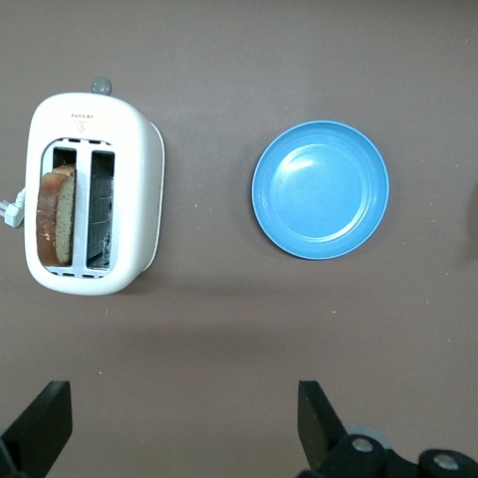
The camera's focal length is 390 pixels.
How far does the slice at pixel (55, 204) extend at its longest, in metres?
0.102 m
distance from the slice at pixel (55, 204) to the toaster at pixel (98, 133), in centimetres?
8.9 cm
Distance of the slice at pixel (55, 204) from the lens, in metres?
0.371 m
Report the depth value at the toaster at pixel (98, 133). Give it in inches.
15.8 in
